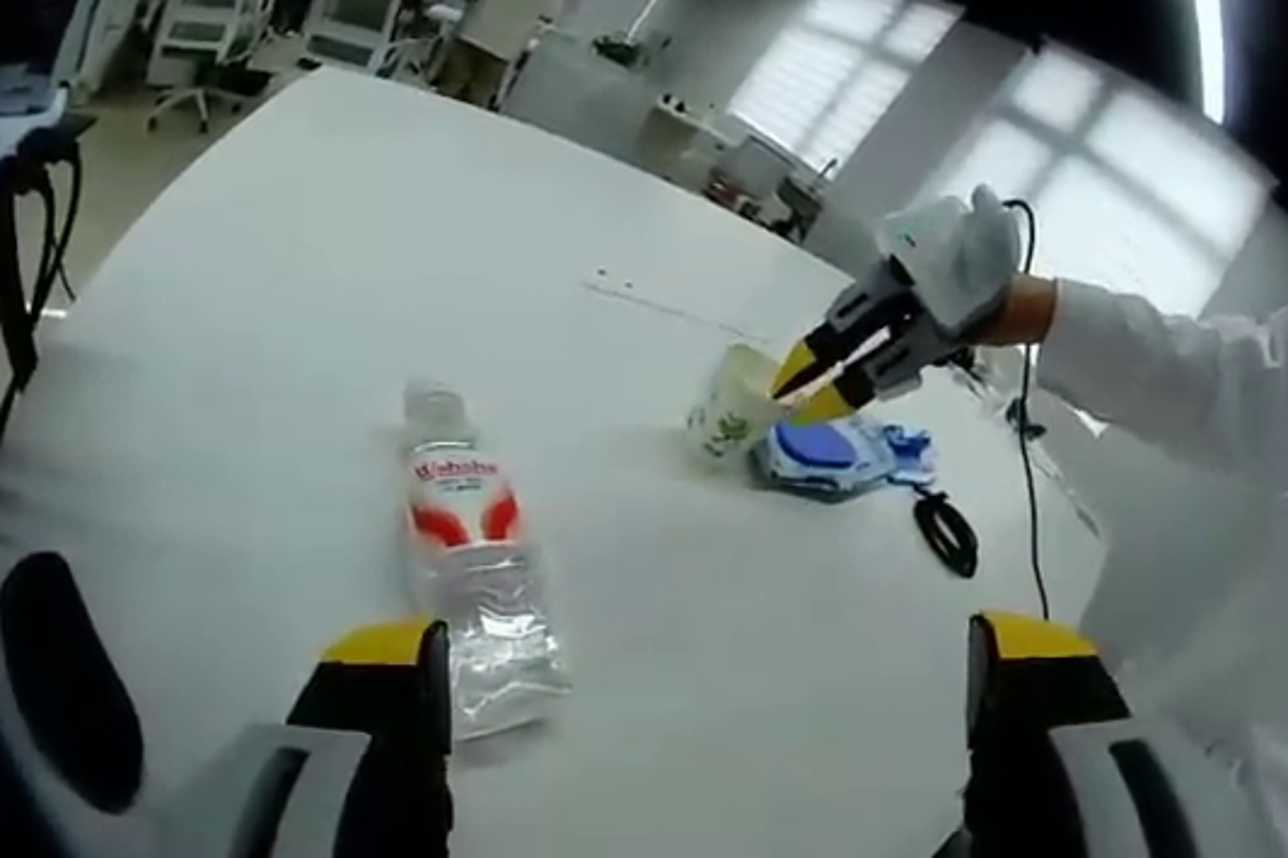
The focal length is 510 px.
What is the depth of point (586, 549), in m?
0.27
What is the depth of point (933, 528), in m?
0.53
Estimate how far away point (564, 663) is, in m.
0.21
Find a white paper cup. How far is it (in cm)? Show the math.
Location: (733, 416)
Edge pixels: (708, 462), (770, 358)
Size in pixels = √((770 − 708)² + (462 − 358)²) = 121 px
Real size ≈ 9.2 cm
Depth = focal length × real size ÷ size in pixels = 510 × 9.2 ÷ 121 = 38.8 cm
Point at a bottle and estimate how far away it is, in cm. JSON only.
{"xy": [477, 576], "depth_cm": 17.0}
